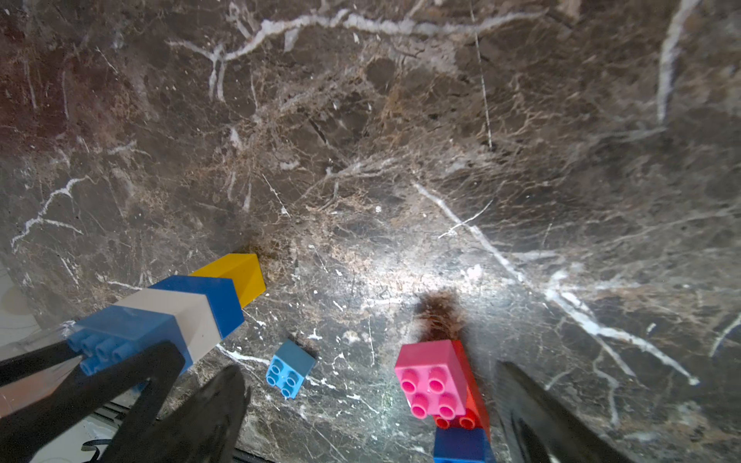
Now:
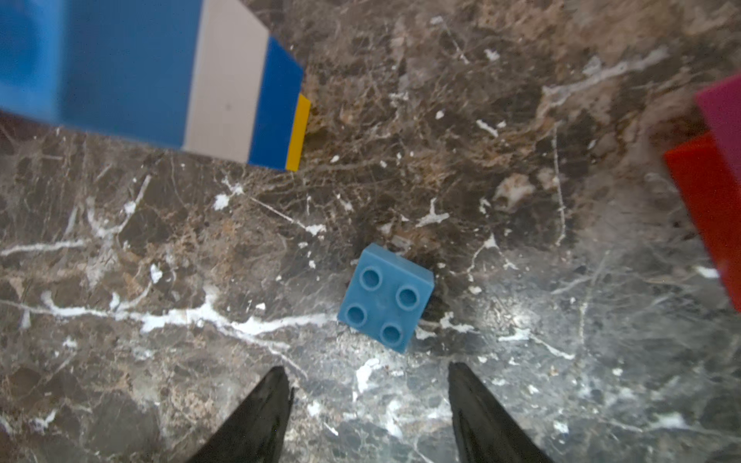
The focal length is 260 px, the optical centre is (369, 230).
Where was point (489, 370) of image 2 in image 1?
[343, 406]
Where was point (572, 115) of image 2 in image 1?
[376, 314]
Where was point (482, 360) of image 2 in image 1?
[340, 401]
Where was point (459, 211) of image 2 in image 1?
[326, 337]
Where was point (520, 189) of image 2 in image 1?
[353, 337]
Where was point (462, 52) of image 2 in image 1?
[324, 266]
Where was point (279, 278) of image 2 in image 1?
[246, 338]
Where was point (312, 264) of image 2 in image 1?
[260, 337]
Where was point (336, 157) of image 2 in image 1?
[267, 294]
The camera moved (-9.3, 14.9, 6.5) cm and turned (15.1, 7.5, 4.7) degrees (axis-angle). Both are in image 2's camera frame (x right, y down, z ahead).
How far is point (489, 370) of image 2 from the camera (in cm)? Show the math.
Match in image 1: (343, 406)
Lens distortion: small, but non-square pixels can throw off triangulation
Depth ≈ 12.1 cm
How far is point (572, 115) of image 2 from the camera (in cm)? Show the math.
Match in image 1: (376, 314)
Lens distortion: small, but non-square pixels can throw off triangulation
Depth ≈ 10.4 cm
